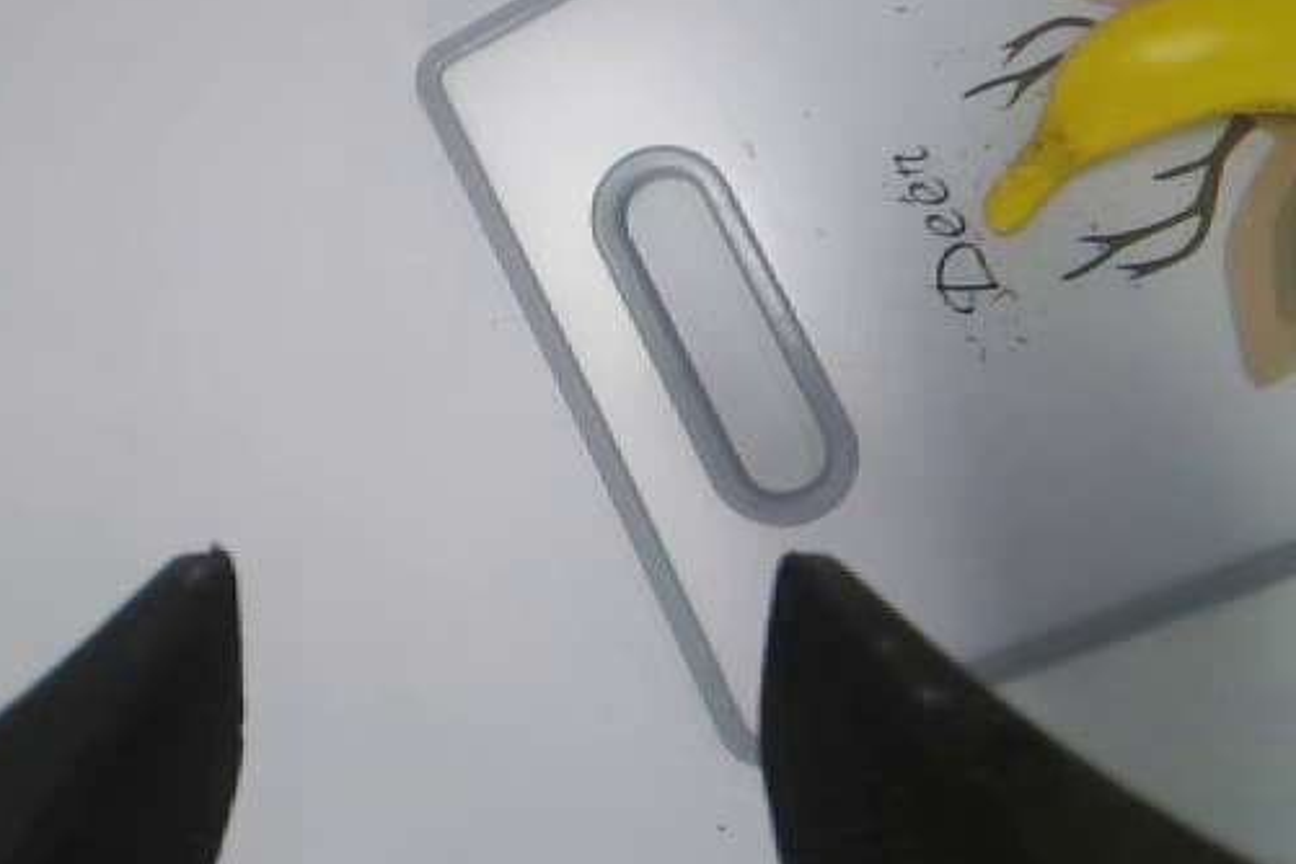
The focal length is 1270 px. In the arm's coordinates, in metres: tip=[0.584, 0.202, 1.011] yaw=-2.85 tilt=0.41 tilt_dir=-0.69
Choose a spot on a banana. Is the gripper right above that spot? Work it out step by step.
Banana: pixel (1206, 47)
Spot straight below the gripper: (684, 421)
Offset right in the image ≈ 0.116 m
Offset up in the image ≈ 0.092 m
Image right, in the arm's axes = (cos(yaw), sin(yaw)) = (cos(-2.85), sin(-2.85)) = (-0.958, -0.287)
Image up, in the arm's axes = (-sin(yaw), cos(yaw)) = (0.287, -0.958)
Move = offset right · image right + offset up · image up = 0.116 · (-0.958, -0.287) + 0.092 · (0.287, -0.958) = (-0.085, -0.121) m
Goal = tip + move = (0.584, 0.202) + (-0.085, -0.121) = (0.499, 0.081) m
Length of the move = √((-0.085)² + (-0.121)²) = 0.148 m
Lined up (within 0.02 m)? 0.148 ≥ 0.02, so no
